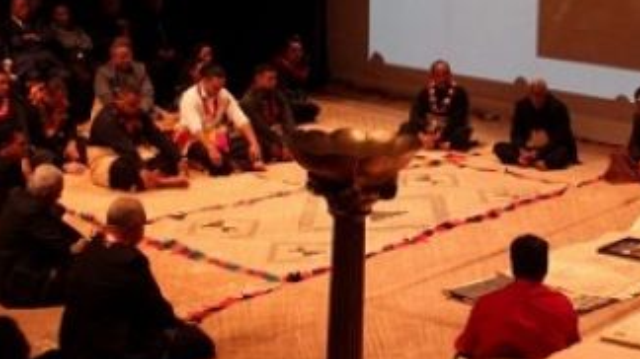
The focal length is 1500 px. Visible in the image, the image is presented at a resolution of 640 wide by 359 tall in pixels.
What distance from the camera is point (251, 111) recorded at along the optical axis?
9.25m

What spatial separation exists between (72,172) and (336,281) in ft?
18.3

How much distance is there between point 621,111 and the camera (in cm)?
979

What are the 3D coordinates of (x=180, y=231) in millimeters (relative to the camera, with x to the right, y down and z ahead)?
(-686, 257, 7533)

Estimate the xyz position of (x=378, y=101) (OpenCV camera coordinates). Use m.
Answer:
(0.43, -0.58, 11.21)

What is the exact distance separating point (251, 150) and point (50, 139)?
1167mm

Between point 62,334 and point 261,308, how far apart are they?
100cm

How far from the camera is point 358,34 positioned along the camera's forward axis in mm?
11618

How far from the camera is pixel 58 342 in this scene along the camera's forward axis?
19.0ft

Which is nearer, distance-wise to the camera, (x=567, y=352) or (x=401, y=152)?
(x=401, y=152)

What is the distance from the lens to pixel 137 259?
5436 millimetres

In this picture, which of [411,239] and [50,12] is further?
[50,12]

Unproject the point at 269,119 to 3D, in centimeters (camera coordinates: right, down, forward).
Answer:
(-31, -37, 932)

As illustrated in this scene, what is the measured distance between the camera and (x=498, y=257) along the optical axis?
709 cm

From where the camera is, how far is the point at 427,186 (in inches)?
336

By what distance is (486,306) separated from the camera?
4841 millimetres

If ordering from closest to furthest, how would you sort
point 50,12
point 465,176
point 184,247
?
1. point 184,247
2. point 465,176
3. point 50,12

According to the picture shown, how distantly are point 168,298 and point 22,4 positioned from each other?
4.39 metres

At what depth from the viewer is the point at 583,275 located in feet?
21.9

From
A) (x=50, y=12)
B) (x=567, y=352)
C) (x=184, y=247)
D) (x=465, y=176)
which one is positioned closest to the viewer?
(x=567, y=352)

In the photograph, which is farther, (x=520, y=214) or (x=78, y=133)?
(x=78, y=133)

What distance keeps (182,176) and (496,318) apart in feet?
13.4

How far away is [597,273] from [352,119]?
13.3 feet
